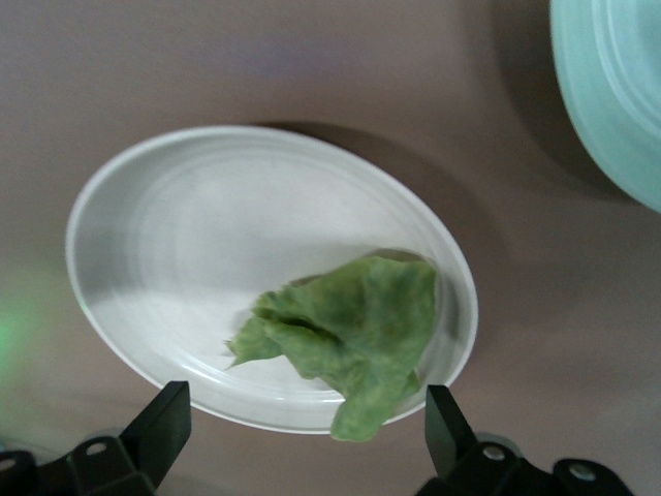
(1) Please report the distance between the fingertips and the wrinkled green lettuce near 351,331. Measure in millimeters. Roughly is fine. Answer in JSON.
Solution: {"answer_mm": 41}
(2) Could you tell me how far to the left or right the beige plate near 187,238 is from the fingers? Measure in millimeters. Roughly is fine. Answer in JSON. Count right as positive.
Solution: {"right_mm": -62}
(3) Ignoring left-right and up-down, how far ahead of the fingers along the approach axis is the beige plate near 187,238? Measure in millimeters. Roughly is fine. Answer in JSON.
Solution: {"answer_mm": 40}
